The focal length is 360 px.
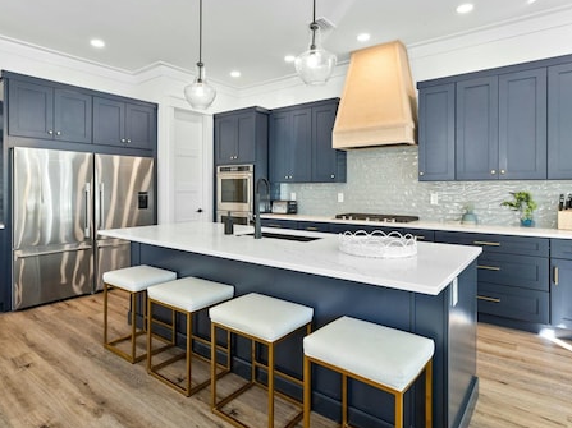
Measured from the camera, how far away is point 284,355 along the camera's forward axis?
2.22m

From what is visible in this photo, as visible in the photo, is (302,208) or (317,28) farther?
(302,208)

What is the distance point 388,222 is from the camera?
3952mm

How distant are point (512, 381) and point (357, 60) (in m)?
3.48

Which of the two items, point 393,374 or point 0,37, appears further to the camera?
point 0,37

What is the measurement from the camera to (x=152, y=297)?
238 cm

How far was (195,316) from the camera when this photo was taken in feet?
8.95

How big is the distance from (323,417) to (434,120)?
313 cm

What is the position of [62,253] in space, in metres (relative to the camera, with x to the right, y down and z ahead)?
(-2.47, 0.43, 3.95)

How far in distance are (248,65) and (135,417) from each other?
4.27m

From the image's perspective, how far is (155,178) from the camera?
4871mm

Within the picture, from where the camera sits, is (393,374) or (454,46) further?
(454,46)

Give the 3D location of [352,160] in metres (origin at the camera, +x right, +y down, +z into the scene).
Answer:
(0.88, -0.72, 4.84)

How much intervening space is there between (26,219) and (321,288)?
333 centimetres

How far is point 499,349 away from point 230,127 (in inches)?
167

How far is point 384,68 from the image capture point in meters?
4.06

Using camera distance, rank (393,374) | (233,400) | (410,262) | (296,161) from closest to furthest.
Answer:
(393,374) < (410,262) < (233,400) < (296,161)

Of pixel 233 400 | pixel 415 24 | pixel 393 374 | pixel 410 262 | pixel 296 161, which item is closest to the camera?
pixel 393 374

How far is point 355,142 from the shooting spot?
424 centimetres

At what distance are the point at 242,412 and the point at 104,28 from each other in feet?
12.7

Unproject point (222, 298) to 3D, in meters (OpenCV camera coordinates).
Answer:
(-0.41, 0.54, 2.35)

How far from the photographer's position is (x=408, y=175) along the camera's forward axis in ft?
14.5

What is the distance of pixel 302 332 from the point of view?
85.0 inches
